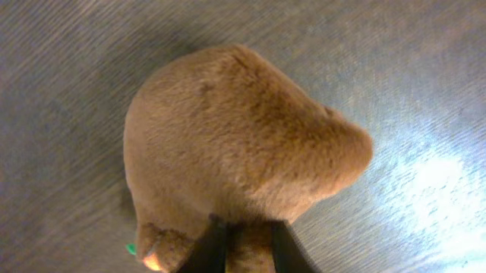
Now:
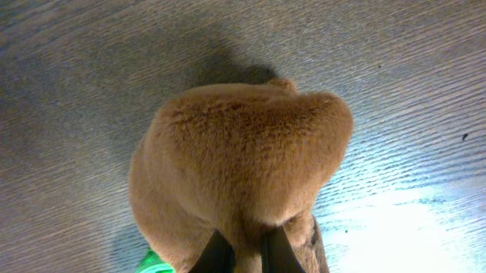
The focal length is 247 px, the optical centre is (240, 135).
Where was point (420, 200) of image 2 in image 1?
out of view
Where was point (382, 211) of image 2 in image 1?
out of view
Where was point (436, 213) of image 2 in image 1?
out of view
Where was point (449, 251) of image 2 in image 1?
out of view
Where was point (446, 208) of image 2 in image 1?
out of view
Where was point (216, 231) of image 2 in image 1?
on the gripper
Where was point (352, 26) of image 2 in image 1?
[424, 84]
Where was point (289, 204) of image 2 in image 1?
moved
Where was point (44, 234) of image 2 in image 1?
out of view
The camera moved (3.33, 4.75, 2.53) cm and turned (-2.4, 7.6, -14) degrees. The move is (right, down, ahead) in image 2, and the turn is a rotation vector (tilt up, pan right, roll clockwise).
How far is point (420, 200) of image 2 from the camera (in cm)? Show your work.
In image 1: out of view, so can't triangulate
Depth by eye ≈ 15.6 cm
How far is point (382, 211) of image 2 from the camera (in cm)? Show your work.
In image 1: out of view, so can't triangulate
Depth by eye ≈ 15.6 cm
